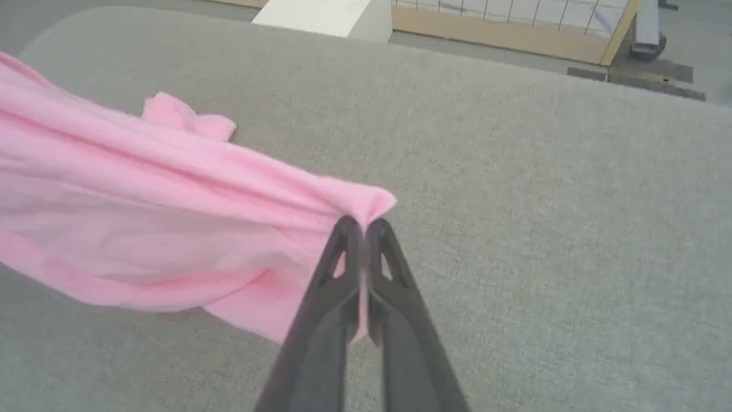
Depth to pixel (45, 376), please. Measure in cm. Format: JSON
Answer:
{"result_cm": 25}
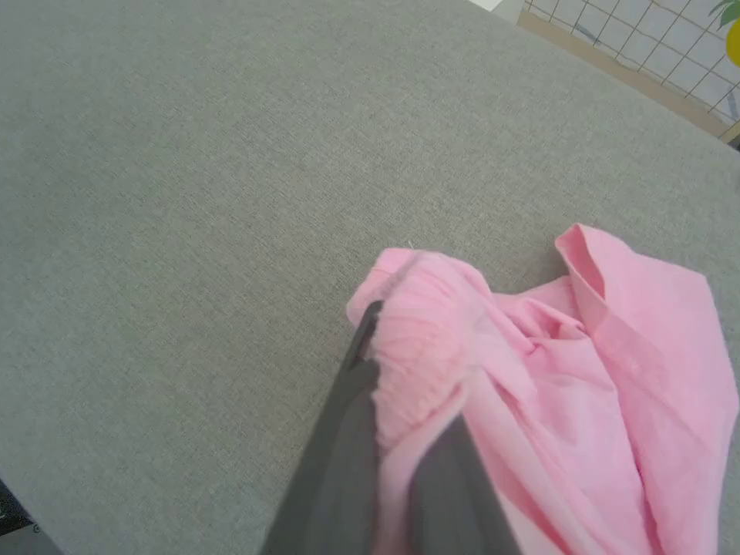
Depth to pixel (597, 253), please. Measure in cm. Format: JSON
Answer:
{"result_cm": 18}
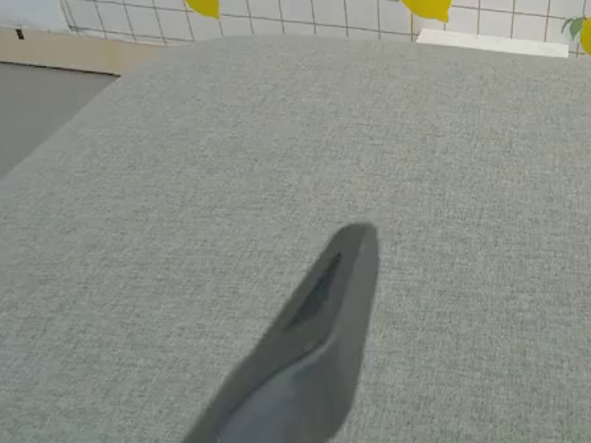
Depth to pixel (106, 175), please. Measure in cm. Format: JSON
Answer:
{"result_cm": 35}
